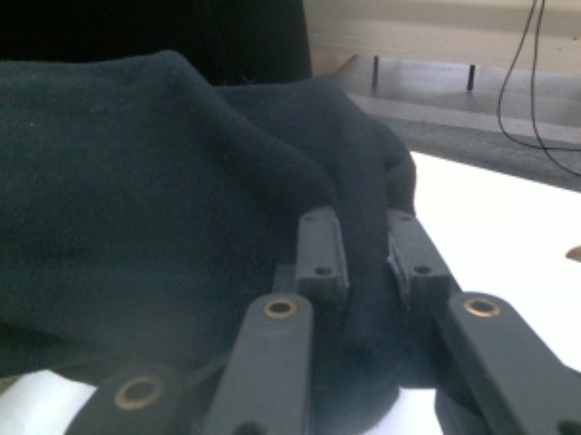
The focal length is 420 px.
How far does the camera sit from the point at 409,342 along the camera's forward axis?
3.12 inches

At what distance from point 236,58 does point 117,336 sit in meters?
1.523

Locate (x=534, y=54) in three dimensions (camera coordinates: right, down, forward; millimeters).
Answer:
(749, -501, 1225)

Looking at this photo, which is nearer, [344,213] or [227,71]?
[344,213]

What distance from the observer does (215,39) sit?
1.466 metres

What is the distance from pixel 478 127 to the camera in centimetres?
149.7

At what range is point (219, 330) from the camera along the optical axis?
0.134 metres

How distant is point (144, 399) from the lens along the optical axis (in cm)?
5.7

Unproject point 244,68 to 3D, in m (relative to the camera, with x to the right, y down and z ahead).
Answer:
(-0.166, -0.551, 1.546)

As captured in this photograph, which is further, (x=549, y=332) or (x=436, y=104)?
(x=436, y=104)

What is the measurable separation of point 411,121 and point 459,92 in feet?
0.865

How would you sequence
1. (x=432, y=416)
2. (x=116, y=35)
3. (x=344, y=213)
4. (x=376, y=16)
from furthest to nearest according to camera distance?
(x=376, y=16), (x=116, y=35), (x=432, y=416), (x=344, y=213)

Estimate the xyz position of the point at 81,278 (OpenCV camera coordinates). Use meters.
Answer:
(-0.068, 0.020, 0.140)

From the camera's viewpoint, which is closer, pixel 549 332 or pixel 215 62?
pixel 549 332

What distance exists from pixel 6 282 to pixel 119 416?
0.344 ft

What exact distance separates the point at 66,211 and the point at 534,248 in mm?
332

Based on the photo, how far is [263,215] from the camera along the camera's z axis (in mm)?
144

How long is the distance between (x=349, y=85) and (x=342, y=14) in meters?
0.431

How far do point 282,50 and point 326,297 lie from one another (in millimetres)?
1411

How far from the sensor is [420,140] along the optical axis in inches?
60.23

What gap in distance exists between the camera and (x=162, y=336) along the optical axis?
134 mm

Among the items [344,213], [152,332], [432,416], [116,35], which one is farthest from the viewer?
[116,35]

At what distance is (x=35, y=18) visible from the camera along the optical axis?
1085 mm
